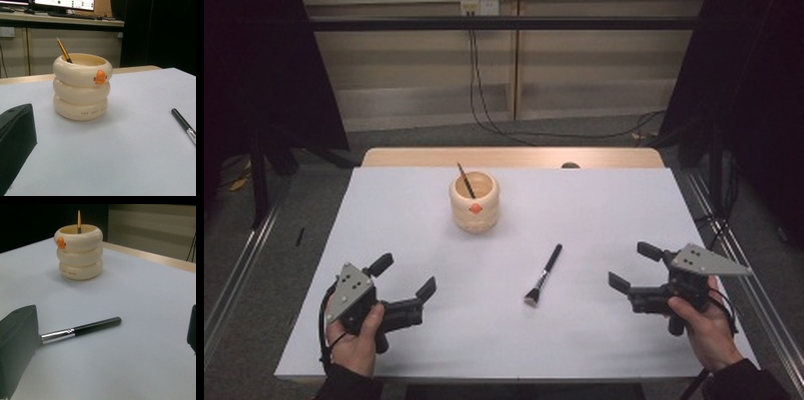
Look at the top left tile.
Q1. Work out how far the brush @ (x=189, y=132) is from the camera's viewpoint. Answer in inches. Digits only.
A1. 11.8

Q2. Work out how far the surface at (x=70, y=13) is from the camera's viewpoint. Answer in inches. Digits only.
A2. 69.6

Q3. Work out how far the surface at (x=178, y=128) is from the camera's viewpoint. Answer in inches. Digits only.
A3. 12.7

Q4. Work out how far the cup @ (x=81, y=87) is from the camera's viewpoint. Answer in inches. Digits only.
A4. 11.0

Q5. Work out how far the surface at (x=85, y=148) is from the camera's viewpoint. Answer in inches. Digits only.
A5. 9.9

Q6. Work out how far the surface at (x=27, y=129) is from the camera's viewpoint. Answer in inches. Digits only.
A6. 3.1

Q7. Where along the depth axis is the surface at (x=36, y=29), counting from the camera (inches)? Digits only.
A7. 54.7

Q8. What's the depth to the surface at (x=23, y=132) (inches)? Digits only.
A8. 2.9

